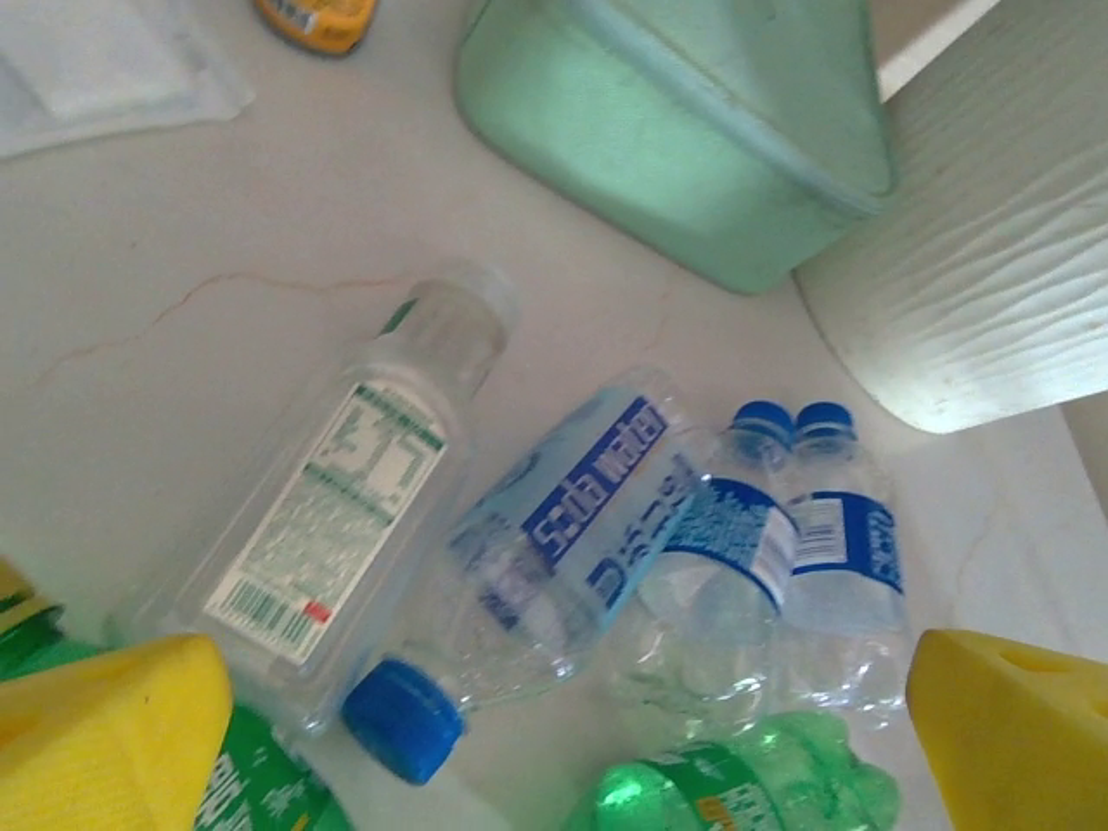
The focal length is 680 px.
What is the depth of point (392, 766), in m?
0.184
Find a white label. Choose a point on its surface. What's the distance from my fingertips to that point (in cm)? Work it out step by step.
Where the fingertips would meet: pixel (566, 667), depth ≈ 9.4 cm
White label: pixel (283, 592), depth ≈ 15.8 cm
Ahead = object depth - fingertip depth = 15.8 - 9.4 = 6.4 cm
Right of the fingertips ≈ -6.5 cm
Down from the fingertips ≈ 0.7 cm
Distance = √(ahead² + right² + down²) = √(6.4² + (-6.5)² + 0.7²) = 9.1 cm
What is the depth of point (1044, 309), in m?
0.348
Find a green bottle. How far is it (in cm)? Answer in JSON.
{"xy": [790, 774], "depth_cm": 22.7}
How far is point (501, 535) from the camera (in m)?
0.201
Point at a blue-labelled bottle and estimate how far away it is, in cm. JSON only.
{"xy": [537, 570], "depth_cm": 20.1}
